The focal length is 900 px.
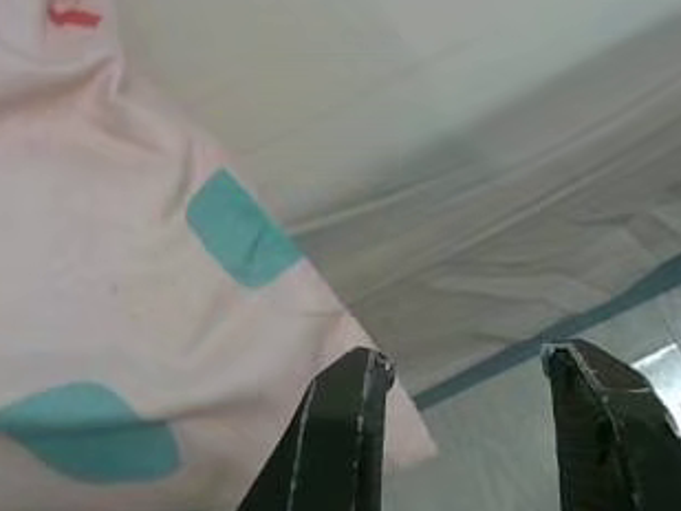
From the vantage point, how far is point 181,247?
0.213m

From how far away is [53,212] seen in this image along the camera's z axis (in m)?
0.207

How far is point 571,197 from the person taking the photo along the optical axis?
327 mm

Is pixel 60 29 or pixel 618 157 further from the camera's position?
pixel 618 157

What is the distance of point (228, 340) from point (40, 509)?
66 millimetres

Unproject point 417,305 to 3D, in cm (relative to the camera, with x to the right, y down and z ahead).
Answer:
(3.3, 2.1, 36.9)

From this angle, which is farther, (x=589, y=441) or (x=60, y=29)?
(x=60, y=29)

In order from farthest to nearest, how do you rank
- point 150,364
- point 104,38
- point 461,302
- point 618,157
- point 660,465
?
point 461,302 → point 618,157 → point 104,38 → point 150,364 → point 660,465

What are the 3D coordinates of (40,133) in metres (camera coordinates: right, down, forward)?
(-0.069, -0.028, 0.212)

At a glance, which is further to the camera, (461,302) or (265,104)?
(461,302)

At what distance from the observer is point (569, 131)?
290mm

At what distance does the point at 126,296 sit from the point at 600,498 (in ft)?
0.469

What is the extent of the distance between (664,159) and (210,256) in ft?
0.645

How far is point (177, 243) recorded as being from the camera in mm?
213

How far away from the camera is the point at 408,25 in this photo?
0.285 metres

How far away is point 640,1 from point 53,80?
18.3 centimetres

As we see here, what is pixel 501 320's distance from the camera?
43.6cm

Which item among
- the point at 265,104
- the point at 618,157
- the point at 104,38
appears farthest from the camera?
the point at 618,157

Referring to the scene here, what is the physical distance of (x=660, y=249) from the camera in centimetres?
45.8

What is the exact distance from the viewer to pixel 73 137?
21.5 centimetres

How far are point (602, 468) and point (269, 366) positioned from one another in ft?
0.434

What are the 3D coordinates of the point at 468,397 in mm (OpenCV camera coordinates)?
(100, 110, 681)

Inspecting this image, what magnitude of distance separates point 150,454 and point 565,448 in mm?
136
